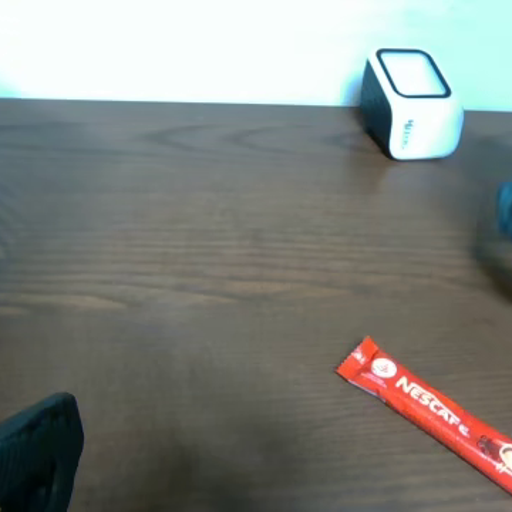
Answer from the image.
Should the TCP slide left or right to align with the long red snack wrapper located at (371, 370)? Right.
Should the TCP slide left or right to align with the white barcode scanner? Right.
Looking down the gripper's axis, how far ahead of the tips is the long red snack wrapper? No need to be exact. 6 inches.
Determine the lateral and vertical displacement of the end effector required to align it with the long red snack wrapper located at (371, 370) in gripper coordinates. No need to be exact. 2 inches right, then 4 inches down.
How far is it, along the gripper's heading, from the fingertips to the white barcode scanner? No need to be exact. 17 inches.
